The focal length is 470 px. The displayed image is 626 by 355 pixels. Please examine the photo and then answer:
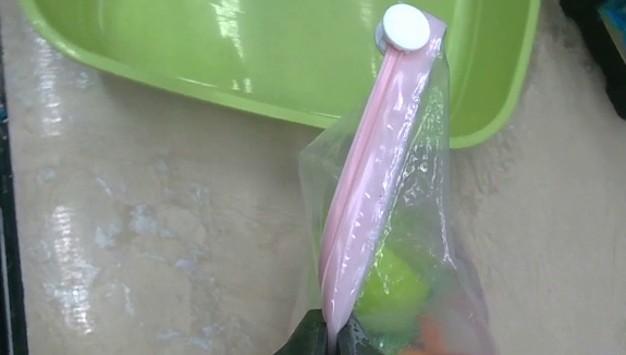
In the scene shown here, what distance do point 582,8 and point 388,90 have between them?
1.307 feet

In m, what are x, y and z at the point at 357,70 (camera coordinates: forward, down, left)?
(0.414, -0.093, -0.039)

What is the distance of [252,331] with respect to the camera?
1.231 ft

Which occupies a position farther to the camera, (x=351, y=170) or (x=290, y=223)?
(x=290, y=223)

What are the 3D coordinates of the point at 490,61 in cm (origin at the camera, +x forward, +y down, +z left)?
(39.4, -9.7, -15.0)

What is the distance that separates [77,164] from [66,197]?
26mm

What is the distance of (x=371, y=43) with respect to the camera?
41.9 centimetres

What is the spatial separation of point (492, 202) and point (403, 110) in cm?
32.1

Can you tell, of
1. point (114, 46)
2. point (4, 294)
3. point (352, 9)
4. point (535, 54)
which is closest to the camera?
point (4, 294)

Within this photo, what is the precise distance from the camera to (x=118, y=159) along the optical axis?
37.5 cm

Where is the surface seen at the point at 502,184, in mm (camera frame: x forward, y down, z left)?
(429, 7, -176)

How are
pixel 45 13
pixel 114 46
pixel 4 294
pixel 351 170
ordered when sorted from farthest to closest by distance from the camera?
pixel 114 46
pixel 4 294
pixel 45 13
pixel 351 170

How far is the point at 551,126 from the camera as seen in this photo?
446 mm

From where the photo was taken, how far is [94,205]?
36.7 cm

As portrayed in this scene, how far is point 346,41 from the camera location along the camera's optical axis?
41.5cm

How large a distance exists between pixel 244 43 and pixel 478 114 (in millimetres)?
199

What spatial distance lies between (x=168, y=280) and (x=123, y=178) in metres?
0.09

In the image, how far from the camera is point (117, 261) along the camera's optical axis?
36.5 centimetres

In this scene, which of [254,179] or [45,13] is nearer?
[45,13]

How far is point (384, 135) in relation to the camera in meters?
0.14

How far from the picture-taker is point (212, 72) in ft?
1.28

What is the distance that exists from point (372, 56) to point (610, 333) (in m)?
0.35

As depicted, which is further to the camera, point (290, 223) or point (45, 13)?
point (290, 223)
